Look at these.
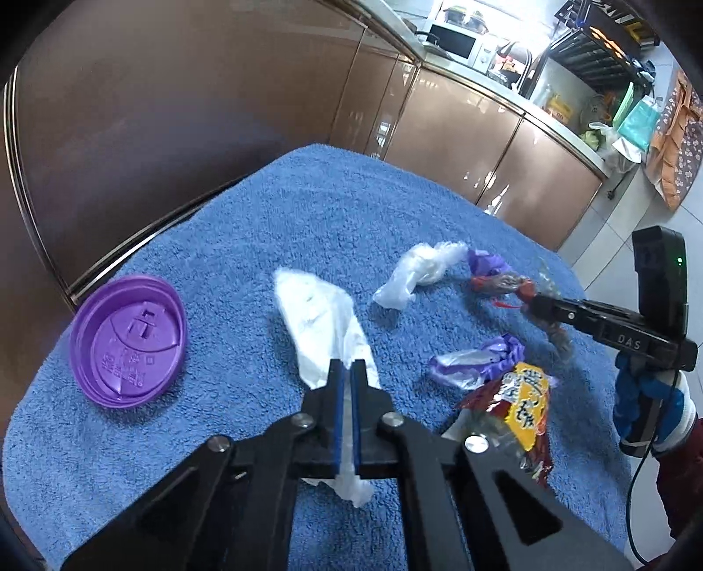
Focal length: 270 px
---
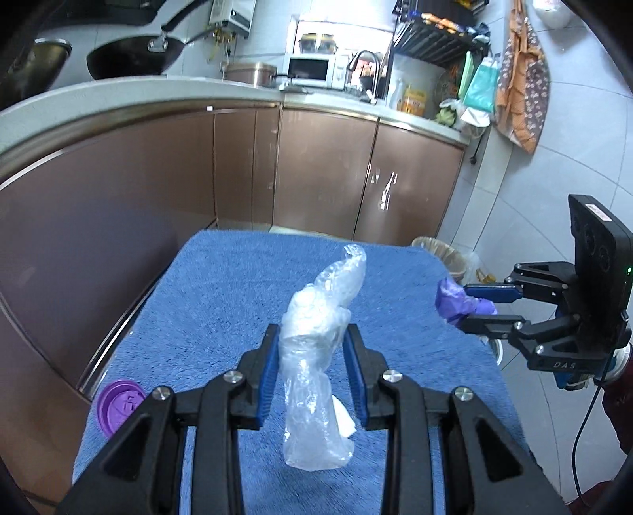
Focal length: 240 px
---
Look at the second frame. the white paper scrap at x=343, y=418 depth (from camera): 23.4cm
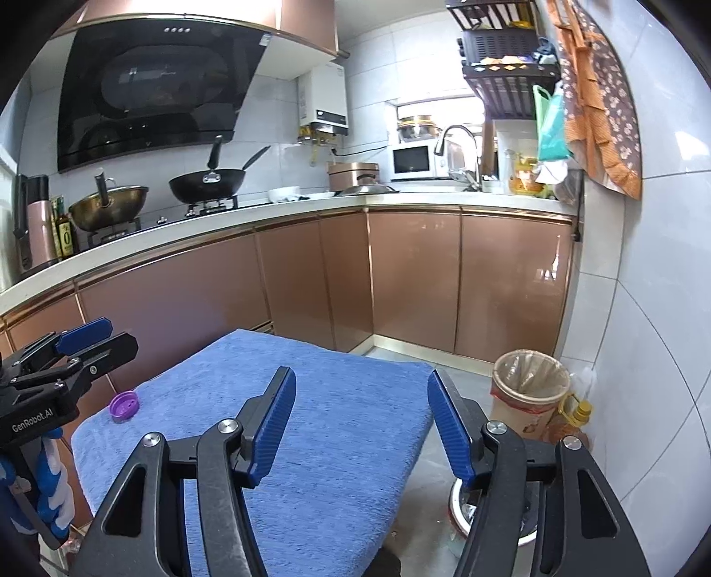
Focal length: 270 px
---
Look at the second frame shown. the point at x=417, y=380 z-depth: 28.6cm
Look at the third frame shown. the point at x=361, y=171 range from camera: 147.0cm
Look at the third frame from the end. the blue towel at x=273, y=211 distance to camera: 25.2cm
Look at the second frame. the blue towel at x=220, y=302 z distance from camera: 35.9cm
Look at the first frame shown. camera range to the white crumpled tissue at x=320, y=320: 15.0cm
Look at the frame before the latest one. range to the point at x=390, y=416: 6.7cm
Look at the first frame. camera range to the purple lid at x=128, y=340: 12.2cm
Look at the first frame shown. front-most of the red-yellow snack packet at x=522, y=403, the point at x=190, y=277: the red-yellow snack packet at x=522, y=403
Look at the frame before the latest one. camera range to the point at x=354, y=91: 122.6cm
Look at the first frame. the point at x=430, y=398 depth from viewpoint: 16.5cm
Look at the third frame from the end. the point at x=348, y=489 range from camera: 10.0cm
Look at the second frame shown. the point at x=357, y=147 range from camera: 102.1cm
